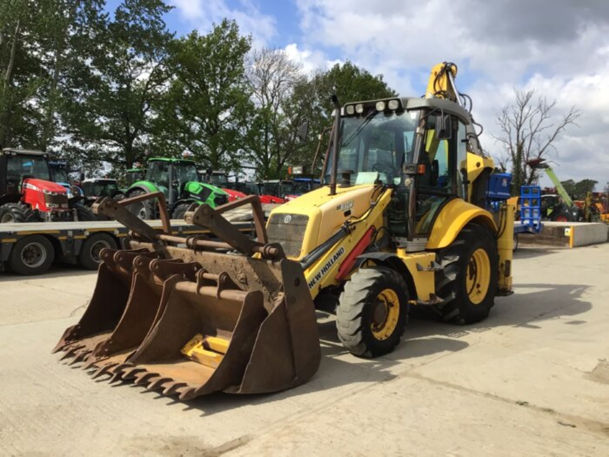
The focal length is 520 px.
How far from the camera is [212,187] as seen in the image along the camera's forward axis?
17672 millimetres

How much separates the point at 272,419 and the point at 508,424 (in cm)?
170

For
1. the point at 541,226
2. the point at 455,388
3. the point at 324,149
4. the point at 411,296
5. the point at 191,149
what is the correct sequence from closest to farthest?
the point at 455,388
the point at 411,296
the point at 541,226
the point at 324,149
the point at 191,149

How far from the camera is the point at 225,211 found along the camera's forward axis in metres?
4.37

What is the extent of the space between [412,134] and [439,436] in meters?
3.77

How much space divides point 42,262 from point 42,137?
1808 cm

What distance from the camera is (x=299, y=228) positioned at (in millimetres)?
5613

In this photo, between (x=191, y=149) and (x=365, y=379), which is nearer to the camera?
(x=365, y=379)

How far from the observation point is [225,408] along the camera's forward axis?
3.99 meters

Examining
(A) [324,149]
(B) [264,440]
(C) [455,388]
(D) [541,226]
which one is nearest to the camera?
(B) [264,440]

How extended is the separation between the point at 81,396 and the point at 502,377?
366 cm

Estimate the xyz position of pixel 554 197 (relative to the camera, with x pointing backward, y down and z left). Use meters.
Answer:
(-27.80, -1.67, -13.38)

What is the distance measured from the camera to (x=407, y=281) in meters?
5.82

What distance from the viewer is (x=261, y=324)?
4086 mm

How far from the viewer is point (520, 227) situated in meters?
16.9

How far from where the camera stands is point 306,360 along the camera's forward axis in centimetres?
441

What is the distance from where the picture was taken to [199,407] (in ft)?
13.1

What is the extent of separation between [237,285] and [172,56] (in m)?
30.6

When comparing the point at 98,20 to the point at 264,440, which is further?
the point at 98,20

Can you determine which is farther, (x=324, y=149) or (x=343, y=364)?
(x=324, y=149)

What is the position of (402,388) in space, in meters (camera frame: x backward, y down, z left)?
(-4.43, 1.36, -0.84)

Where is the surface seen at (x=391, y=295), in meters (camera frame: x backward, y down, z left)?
(-5.29, 0.68, -0.88)

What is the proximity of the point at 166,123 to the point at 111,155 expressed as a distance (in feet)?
13.1
